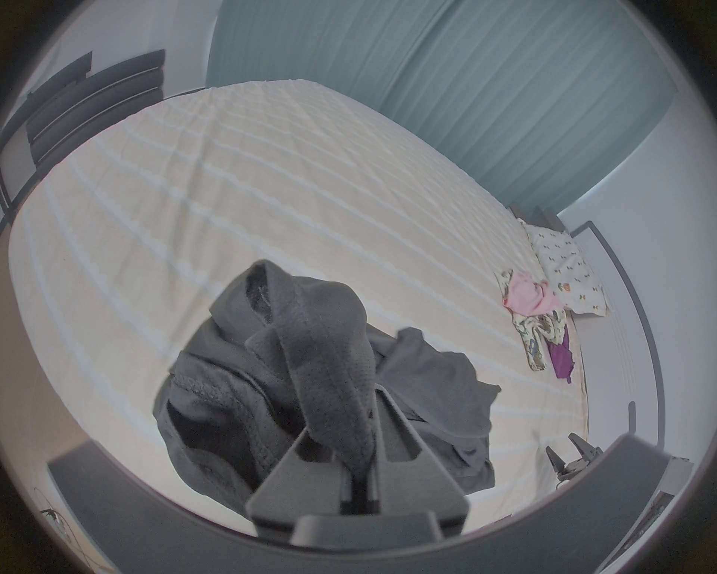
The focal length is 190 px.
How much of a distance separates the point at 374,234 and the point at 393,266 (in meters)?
0.064

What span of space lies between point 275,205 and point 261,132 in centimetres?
25.6

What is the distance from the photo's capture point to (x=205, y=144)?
0.252m

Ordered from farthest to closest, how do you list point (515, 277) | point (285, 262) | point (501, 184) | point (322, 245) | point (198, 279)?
1. point (501, 184)
2. point (515, 277)
3. point (322, 245)
4. point (285, 262)
5. point (198, 279)

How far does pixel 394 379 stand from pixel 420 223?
33.2 centimetres

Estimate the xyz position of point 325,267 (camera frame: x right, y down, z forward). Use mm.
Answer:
(-42, -25, 248)

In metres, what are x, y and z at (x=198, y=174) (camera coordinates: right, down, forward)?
(-0.248, -0.175, 0.222)

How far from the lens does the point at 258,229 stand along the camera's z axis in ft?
0.761

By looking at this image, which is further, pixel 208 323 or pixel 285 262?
pixel 285 262

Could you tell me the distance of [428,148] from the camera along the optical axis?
32.78 inches

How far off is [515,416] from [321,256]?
1.574 feet

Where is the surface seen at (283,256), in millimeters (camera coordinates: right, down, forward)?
(-93, -38, 230)

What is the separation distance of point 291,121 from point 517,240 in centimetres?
106.4

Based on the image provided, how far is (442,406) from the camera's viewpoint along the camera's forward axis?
18.9 centimetres

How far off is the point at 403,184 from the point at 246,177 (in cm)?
36.9

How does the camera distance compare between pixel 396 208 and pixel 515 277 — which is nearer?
pixel 396 208

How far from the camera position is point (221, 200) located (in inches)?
8.82

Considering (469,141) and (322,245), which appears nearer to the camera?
(322,245)

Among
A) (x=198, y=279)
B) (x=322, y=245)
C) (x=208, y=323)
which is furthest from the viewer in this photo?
(x=322, y=245)

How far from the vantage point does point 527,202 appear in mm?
1234

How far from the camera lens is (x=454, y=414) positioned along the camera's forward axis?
187 millimetres

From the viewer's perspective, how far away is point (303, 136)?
0.384 meters

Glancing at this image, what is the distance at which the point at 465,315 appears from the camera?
329mm
